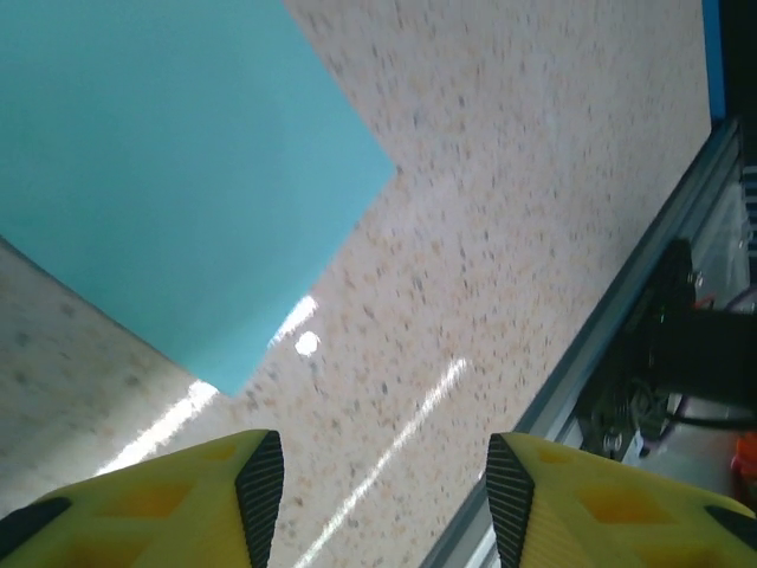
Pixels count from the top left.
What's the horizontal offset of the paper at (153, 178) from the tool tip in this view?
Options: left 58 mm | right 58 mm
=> left 58 mm
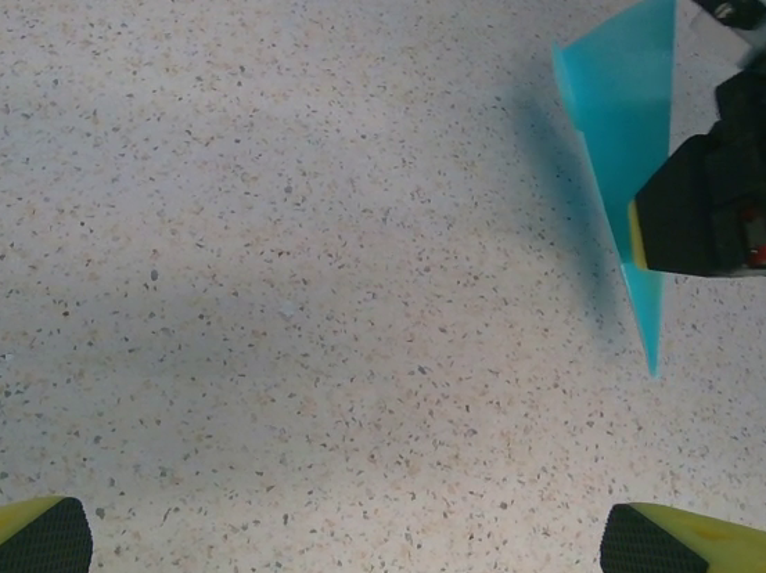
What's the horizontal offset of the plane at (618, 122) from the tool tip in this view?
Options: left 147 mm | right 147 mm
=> right 147 mm
